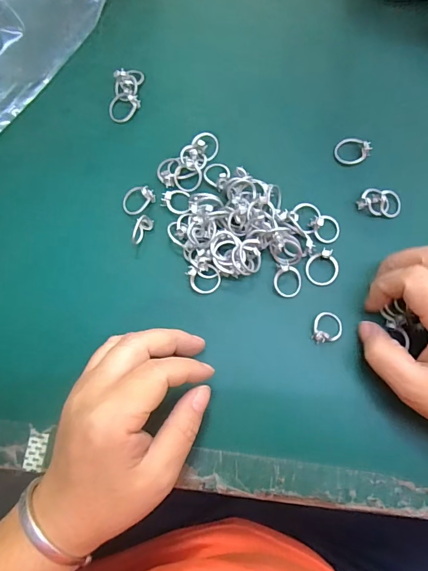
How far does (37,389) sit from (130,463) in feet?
0.34

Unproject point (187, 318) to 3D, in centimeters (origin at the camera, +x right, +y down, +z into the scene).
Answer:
(-1.9, 2.4, 27.7)

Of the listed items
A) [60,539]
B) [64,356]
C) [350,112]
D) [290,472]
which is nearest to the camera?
[60,539]

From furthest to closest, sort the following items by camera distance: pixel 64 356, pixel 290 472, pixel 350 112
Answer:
pixel 350 112
pixel 64 356
pixel 290 472

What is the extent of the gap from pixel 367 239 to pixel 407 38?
0.582 feet

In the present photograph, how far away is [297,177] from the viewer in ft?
0.98

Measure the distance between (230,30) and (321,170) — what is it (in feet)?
0.46

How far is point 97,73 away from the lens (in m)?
0.32

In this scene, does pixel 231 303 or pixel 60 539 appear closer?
pixel 60 539

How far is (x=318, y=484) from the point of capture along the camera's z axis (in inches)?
9.86

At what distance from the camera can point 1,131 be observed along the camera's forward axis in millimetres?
307

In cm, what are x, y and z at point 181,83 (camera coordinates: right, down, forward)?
(-2.6, -16.2, 31.4)

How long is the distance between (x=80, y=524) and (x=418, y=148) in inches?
13.18

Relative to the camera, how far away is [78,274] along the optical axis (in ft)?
0.94

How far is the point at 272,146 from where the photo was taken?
30.5 centimetres

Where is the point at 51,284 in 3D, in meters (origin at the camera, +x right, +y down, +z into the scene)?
(-0.118, -0.001, 0.284)

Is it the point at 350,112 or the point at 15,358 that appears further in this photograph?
the point at 350,112

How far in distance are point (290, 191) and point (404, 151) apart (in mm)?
93

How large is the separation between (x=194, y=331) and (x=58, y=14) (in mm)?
270

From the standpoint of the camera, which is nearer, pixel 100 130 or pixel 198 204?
pixel 198 204

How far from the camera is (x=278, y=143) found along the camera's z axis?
0.30 meters

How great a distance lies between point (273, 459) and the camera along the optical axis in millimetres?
254

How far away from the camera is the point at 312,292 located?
10.93 inches
